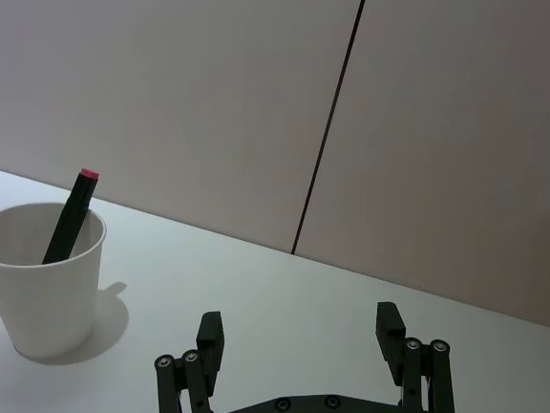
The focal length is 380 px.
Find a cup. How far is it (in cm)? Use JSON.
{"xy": [46, 302], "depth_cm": 27.8}
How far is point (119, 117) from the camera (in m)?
0.47
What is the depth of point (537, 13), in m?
0.34
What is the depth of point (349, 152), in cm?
43.9
